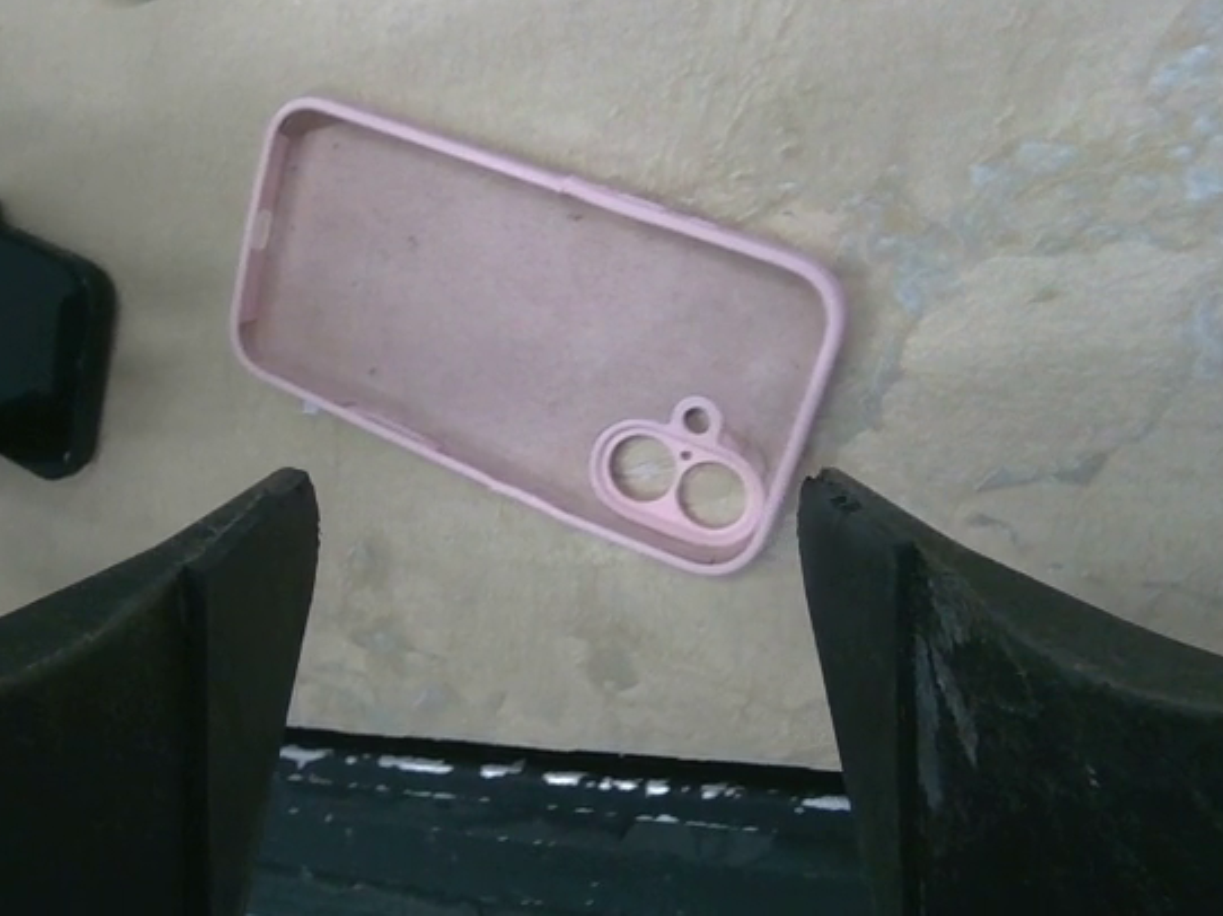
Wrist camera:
Operator: Judging by the image, how wide do you think the pink case is? Reply in plain English.
Robot: For the pink case, the width is 8.0 cm.
